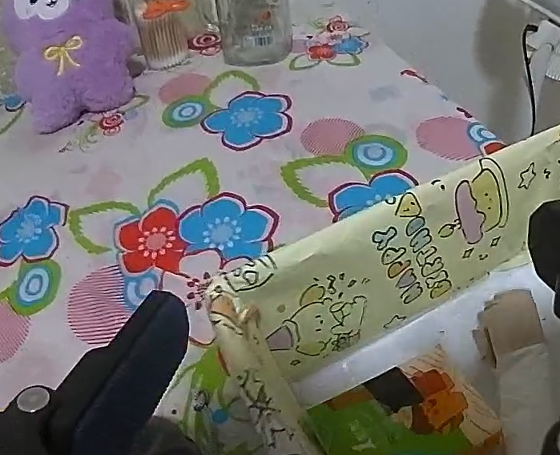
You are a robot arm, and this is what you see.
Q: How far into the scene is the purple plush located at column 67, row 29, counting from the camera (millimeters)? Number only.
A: 441
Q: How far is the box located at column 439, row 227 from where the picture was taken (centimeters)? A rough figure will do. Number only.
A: 21
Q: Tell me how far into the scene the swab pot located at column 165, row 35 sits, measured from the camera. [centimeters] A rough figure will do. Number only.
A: 52
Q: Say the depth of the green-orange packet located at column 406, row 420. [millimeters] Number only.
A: 195
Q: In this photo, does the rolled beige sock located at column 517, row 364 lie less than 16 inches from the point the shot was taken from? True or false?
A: true
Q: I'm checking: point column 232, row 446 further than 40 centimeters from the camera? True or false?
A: false
